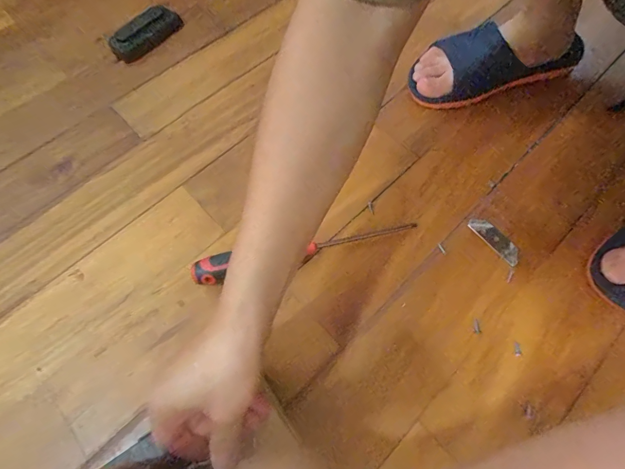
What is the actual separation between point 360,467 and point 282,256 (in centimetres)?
20.9

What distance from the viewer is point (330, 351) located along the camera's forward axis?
357 millimetres

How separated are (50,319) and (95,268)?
0.062m

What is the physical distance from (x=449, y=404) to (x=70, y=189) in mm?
489

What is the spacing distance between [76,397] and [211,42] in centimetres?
48.6

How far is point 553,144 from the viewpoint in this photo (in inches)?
16.02

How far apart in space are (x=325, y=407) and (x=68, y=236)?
1.126ft

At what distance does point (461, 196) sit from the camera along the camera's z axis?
0.413 meters

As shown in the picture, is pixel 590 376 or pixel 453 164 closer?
pixel 590 376

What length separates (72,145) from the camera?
48.6 centimetres

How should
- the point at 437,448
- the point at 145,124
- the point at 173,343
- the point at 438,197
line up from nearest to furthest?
the point at 437,448
the point at 173,343
the point at 438,197
the point at 145,124

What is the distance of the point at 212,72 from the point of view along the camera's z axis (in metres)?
0.525

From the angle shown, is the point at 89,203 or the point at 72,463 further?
the point at 89,203

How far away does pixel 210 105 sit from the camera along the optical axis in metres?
0.498

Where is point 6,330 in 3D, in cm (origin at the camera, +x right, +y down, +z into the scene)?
(-30.9, 9.6, 39.2)

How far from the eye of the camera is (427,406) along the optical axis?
32.9cm

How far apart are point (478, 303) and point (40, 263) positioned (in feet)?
1.551

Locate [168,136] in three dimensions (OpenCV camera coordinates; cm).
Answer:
(-18.5, -12.8, 47.8)

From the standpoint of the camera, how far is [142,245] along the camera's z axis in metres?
0.421

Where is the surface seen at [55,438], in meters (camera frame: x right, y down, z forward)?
(-0.232, 0.184, 0.350)

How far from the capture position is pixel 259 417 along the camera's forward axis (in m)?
0.277

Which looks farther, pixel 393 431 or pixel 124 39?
pixel 124 39

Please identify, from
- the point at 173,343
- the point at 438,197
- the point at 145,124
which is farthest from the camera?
the point at 145,124
